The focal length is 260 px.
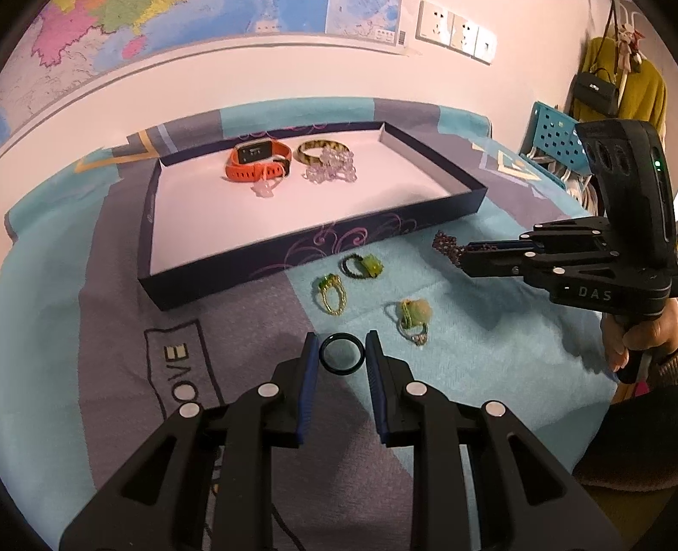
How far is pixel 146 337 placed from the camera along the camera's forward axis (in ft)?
0.41

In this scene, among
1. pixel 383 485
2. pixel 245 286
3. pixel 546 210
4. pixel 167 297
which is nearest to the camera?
pixel 383 485

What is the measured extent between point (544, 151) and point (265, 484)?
1.03 metres

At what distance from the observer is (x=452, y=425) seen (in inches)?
2.37

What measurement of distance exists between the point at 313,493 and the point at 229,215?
202 mm

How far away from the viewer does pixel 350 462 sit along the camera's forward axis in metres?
0.10

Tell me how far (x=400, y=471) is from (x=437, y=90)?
1.975ft

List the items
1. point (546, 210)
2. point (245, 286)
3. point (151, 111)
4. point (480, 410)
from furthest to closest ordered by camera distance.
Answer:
point (546, 210), point (151, 111), point (245, 286), point (480, 410)

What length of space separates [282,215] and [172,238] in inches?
3.68

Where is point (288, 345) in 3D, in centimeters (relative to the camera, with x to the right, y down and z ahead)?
(-2.8, 3.8, 13.8)

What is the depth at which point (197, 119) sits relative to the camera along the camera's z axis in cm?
27.7

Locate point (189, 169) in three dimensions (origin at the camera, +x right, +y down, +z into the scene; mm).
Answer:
(-165, -116, 239)

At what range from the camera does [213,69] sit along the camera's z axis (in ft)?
0.80

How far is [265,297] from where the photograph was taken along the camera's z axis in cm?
15.6

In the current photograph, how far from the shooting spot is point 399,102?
15.83 inches

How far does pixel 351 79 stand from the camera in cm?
34.5

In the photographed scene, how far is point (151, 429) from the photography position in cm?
9.2

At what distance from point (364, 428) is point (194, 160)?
29.2 cm

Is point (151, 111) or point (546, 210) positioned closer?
point (151, 111)

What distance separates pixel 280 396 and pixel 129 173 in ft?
1.25

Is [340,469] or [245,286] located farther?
[245,286]

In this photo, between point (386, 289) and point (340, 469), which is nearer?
point (340, 469)

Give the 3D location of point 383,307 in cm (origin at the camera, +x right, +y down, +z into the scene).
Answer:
(2.8, 2.0, 16.0)
